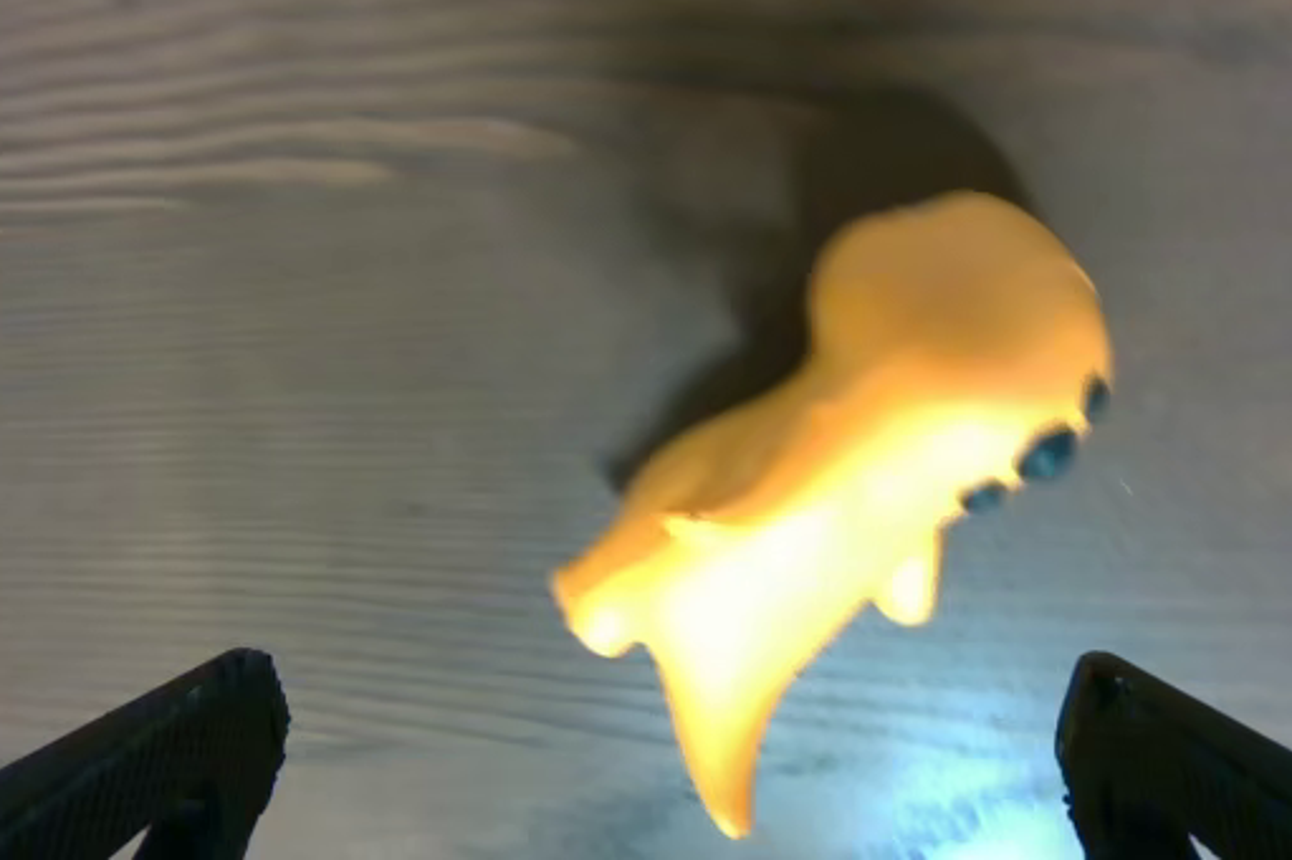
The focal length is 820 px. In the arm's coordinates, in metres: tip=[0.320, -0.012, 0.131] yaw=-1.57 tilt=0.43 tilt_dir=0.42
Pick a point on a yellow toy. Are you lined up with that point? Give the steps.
Yellow toy: pixel (792, 504)
Going straight down, the gripper lands at: (717, 548)
Offset right in the picture ≈ 0.015 m
Offset up in the picture ≈ 0.011 m
Picture right, in the arm's axes = (cos(yaw), sin(yaw)) = (cos(-1.57), sin(-1.57)) = (0.001, -1.000)
Picture up, in the arm's axes = (-sin(yaw), cos(yaw)) = (1.000, 0.001)
Move = offset right × picture right + offset up × picture up = 0.015 × (0.001, -1.000) + 0.011 × (1.000, 0.001) = (0.011, -0.015) m
Goal = tip + move = (0.320, -0.012) + (0.011, -0.015) = (0.331, -0.027) m
Distance to move = √(0.011² + (-0.015)²) = 0.019 m
Lined up (within 0.02 m)? 0.019 < 0.02, so yes
